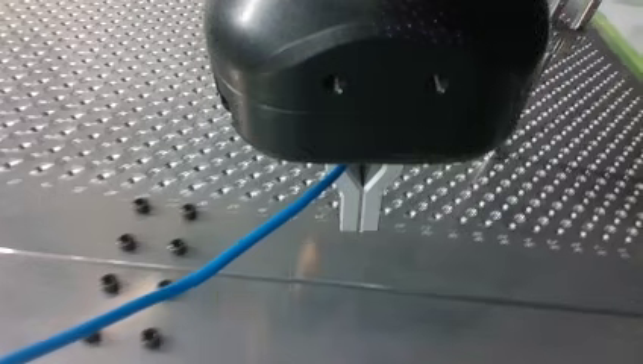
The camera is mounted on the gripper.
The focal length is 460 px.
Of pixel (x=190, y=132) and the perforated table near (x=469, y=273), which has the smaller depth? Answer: perforated table near (x=469, y=273)
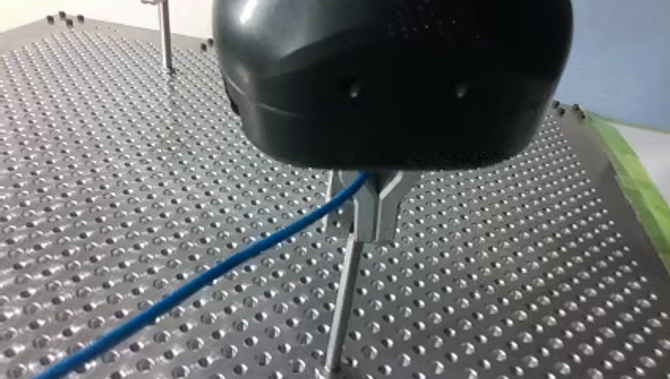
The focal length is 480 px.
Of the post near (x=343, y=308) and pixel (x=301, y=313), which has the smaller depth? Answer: post near (x=343, y=308)
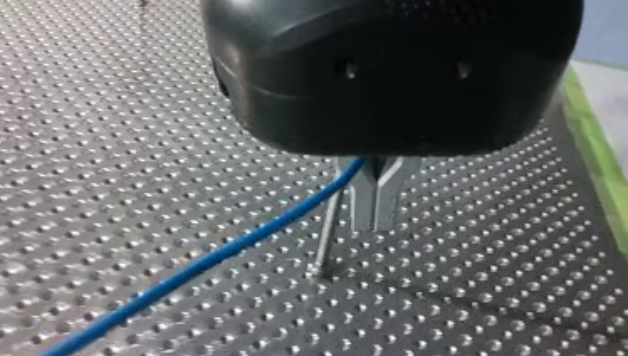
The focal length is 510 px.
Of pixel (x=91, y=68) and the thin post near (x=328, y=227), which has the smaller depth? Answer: thin post near (x=328, y=227)
